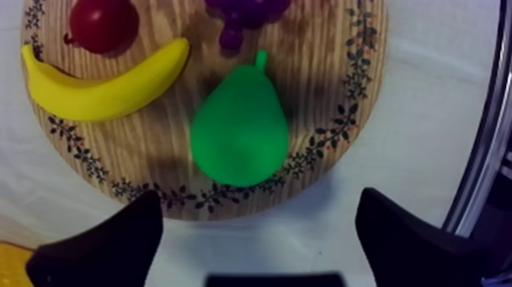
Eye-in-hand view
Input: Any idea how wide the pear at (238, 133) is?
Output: approx. 0.069 metres
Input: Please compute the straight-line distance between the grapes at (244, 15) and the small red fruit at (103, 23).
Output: approx. 0.103 metres
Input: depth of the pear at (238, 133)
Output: approx. 0.196 metres
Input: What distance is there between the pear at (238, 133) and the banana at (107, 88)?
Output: approx. 0.109 metres
